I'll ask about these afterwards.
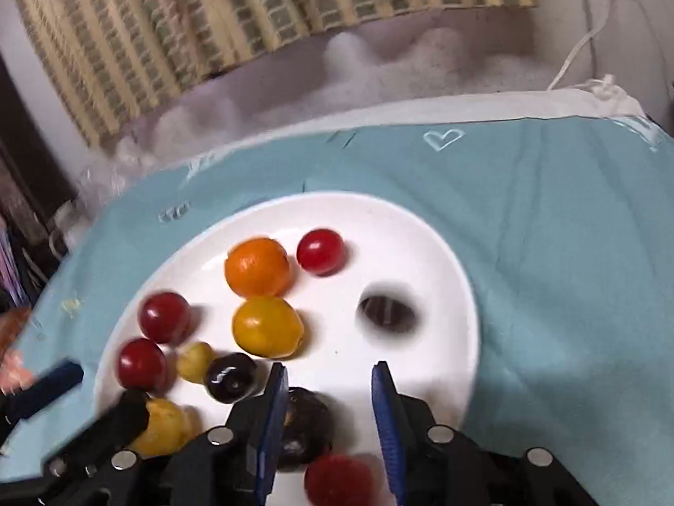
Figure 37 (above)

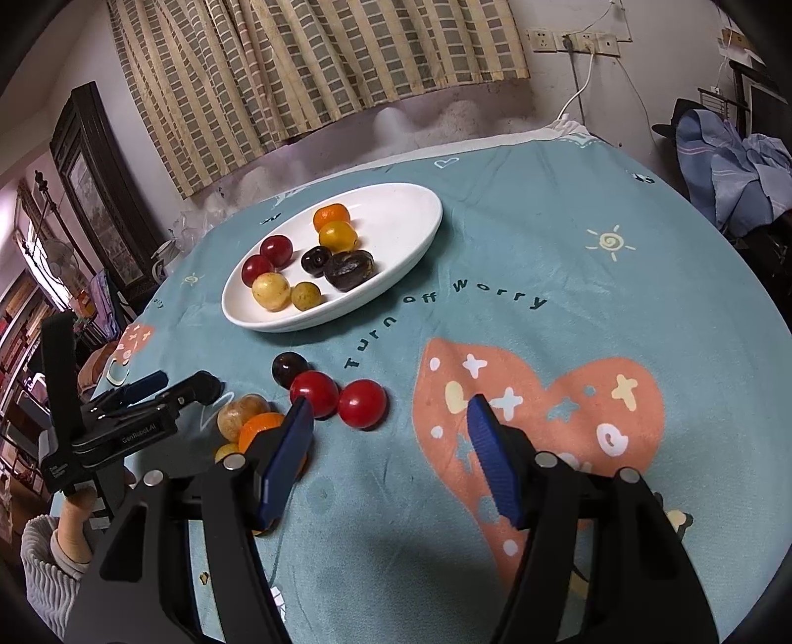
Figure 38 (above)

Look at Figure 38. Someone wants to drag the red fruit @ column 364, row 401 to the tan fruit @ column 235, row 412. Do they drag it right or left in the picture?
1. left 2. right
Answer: 1.
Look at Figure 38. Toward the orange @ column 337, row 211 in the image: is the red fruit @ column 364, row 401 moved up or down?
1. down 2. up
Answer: 2.
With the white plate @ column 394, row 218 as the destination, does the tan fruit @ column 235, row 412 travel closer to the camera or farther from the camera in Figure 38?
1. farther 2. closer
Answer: 1.
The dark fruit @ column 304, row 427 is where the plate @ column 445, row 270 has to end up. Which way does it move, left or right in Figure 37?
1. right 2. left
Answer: 2.
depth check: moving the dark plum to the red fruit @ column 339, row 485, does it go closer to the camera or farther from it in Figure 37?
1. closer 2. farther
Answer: 1.
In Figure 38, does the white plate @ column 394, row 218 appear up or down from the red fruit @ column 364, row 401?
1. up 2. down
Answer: 1.
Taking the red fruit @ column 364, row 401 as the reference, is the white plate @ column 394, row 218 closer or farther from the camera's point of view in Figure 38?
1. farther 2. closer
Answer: 1.
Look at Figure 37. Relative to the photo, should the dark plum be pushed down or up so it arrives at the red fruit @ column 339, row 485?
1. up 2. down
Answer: 2.
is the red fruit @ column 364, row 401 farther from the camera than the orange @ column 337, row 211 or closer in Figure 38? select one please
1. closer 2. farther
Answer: 1.
